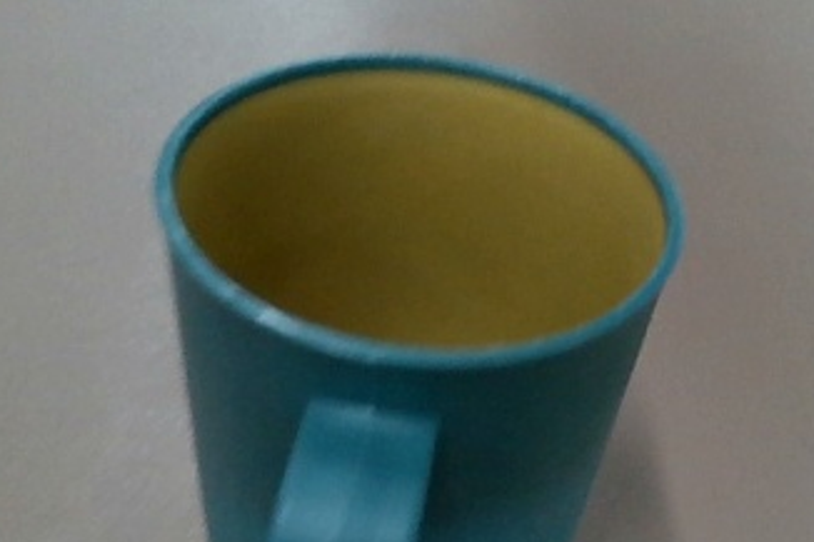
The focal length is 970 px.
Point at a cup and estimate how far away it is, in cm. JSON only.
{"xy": [425, 248], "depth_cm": 19.9}
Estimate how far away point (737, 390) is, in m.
0.27
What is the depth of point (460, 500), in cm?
14.2
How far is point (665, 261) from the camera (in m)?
0.14
